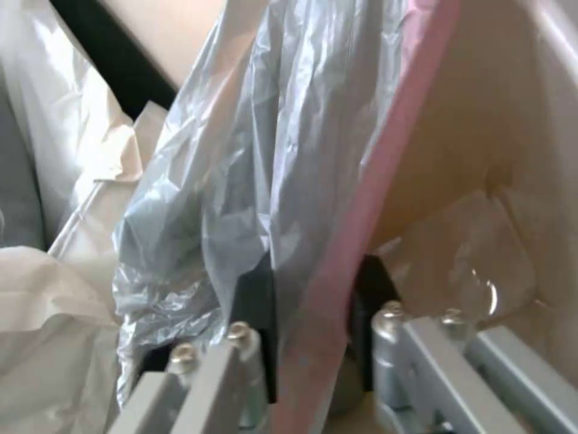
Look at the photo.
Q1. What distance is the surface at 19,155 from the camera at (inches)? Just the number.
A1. 22.0

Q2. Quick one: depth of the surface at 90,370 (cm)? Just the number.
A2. 40.8

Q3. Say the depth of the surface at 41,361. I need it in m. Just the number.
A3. 0.364

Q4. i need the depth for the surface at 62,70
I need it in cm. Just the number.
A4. 58.4

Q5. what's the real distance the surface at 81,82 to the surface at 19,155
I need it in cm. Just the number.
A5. 15.5

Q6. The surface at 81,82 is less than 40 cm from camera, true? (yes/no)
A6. no

